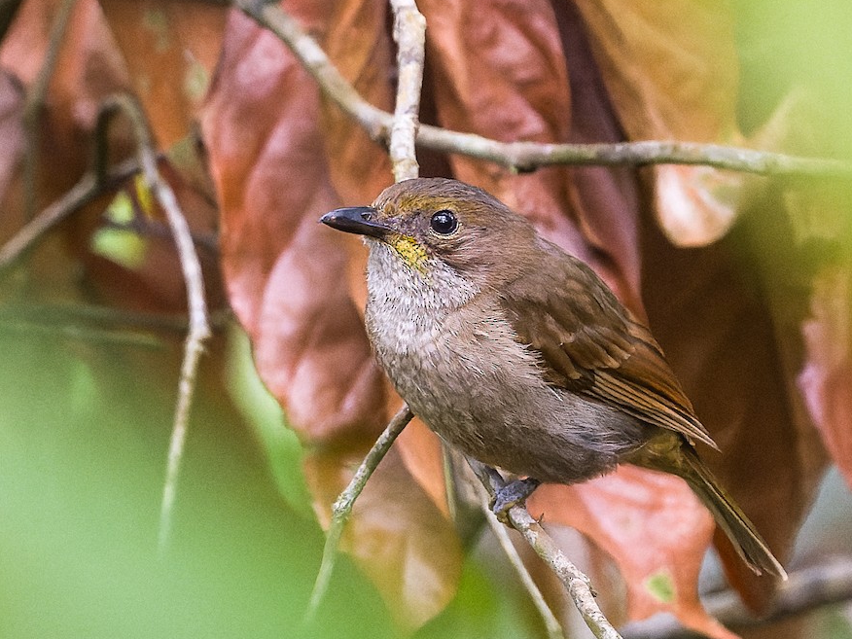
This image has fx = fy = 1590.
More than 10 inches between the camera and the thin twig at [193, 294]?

yes

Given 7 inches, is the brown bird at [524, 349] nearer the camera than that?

no

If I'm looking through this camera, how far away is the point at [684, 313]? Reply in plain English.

It's roughly 17.5 inches from the lens.

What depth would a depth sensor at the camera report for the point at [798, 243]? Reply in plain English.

The point at [798, 243] sits about 17.5 inches away.

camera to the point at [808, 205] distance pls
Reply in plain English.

Its depth is about 17.3 inches.

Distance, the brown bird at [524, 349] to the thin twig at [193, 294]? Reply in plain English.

About 4.4 inches, straight-line.

